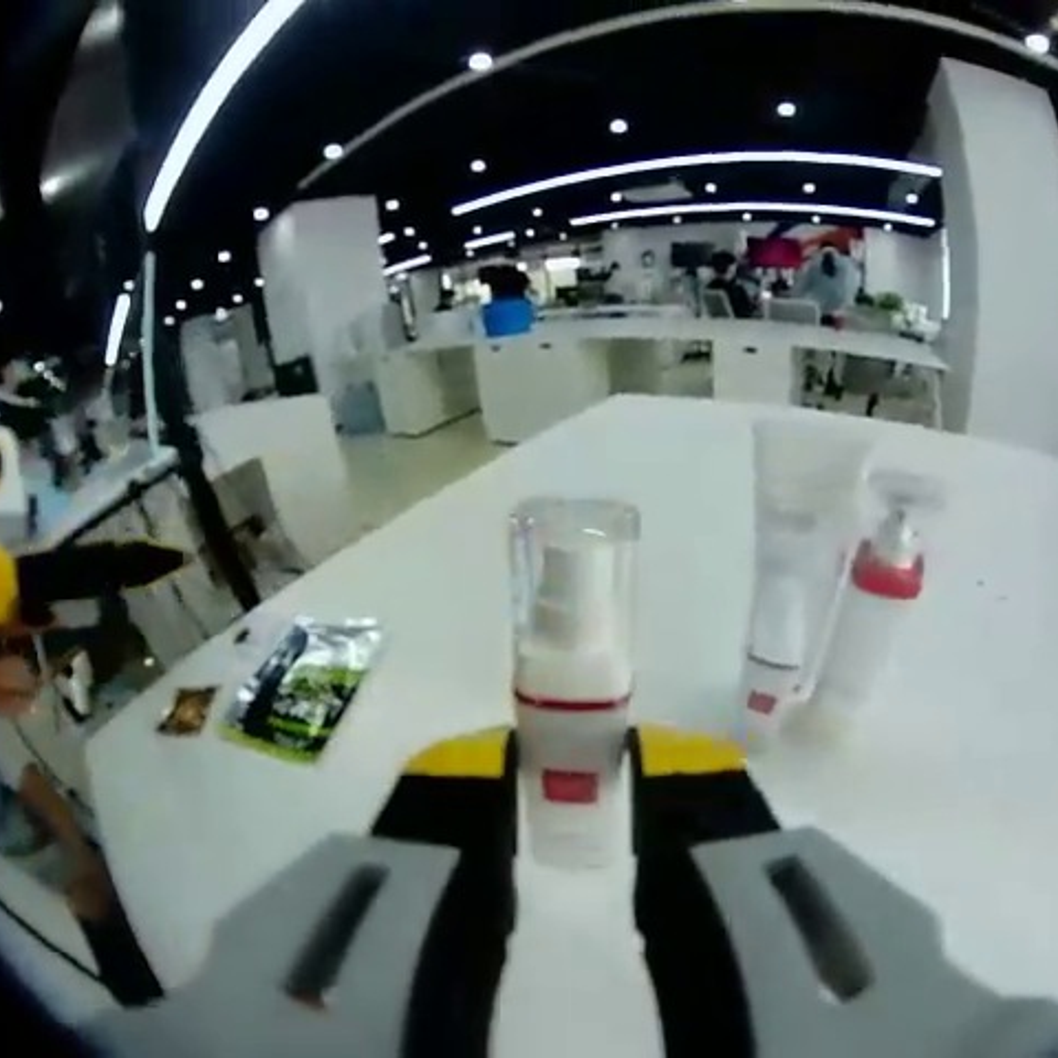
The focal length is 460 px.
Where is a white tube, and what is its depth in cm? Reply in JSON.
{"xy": [792, 563], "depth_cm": 19.7}
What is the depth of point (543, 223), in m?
5.06
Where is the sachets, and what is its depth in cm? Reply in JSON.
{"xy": [307, 684], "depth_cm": 31.5}
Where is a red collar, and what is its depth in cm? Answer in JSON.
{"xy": [887, 576], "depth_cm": 17.4}
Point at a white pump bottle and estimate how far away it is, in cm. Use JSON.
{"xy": [574, 673], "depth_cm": 9.8}
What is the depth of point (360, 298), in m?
3.75
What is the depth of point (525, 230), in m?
5.10
